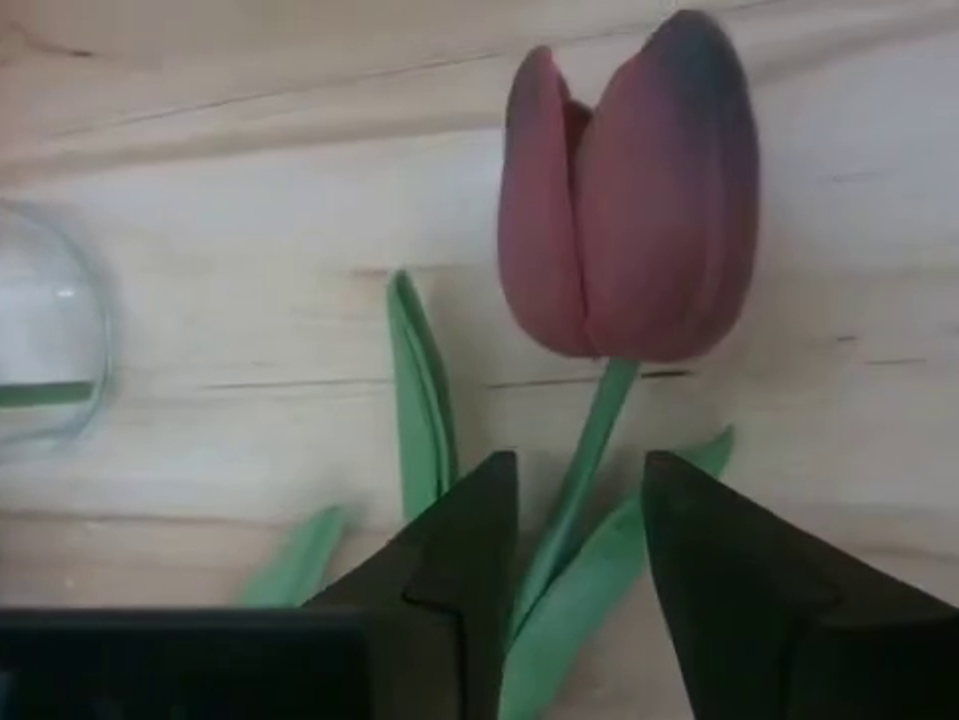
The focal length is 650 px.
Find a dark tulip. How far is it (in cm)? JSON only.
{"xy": [630, 177], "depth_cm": 8.7}
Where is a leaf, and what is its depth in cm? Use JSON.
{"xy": [426, 427], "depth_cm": 12.2}
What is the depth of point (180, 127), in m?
0.14
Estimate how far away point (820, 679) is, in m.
0.06
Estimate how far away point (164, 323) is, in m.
0.14
